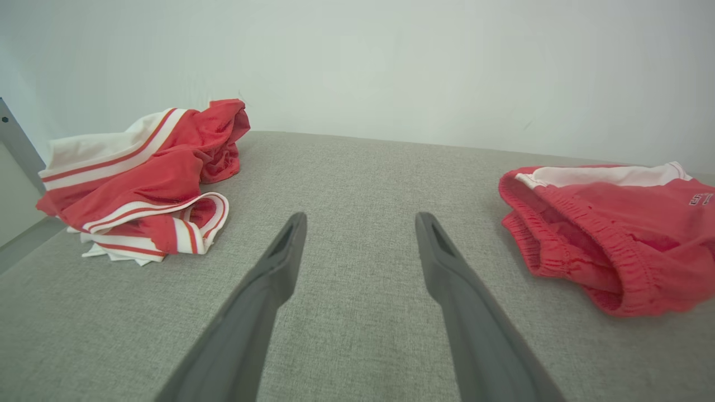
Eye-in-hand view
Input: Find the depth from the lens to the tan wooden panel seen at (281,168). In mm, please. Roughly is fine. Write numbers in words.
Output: Not in view.
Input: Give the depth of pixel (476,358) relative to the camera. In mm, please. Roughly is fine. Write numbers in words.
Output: Sixty-two millimetres.
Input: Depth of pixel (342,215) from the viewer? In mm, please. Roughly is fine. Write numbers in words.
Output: Two hundred sixty-one millimetres.
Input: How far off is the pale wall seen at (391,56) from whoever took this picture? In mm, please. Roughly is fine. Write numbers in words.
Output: Four hundred ninety-seven millimetres.
